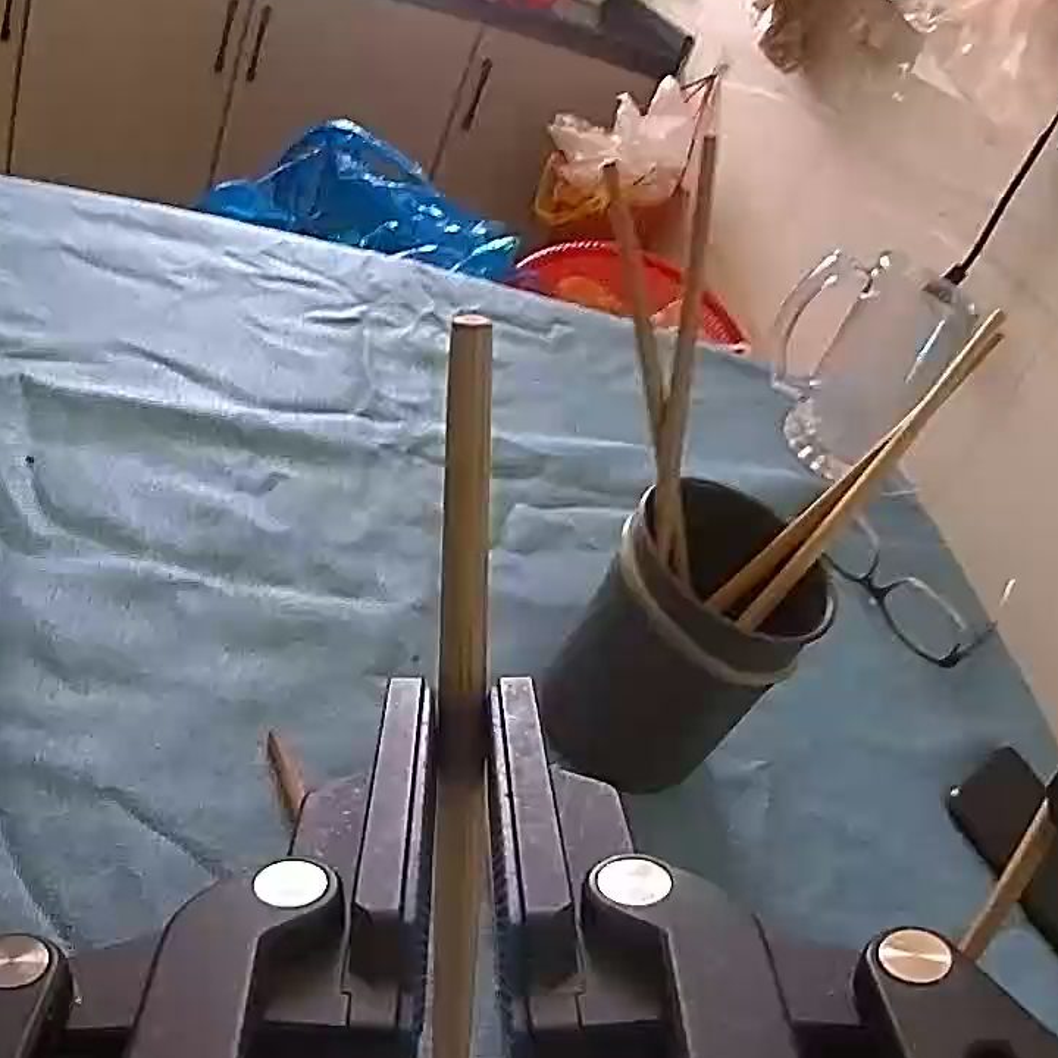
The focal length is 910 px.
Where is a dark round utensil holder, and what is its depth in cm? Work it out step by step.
Location: (653, 675)
Opposite edges: (598, 589), (758, 698)
Size in pixels = √((758 - 598)² + (698 - 589)²) = 194 px
Actual size ≈ 7.0 cm
Depth = focal length · actual size / size in pixels = 910 · 7.0 / 194 = 32.8 cm
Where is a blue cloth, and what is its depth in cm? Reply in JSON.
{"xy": [88, 509], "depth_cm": 35.2}
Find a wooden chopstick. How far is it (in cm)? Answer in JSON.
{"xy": [1036, 841], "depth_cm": 18.4}
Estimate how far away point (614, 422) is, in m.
0.546
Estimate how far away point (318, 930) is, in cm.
7.3
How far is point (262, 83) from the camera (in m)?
1.340
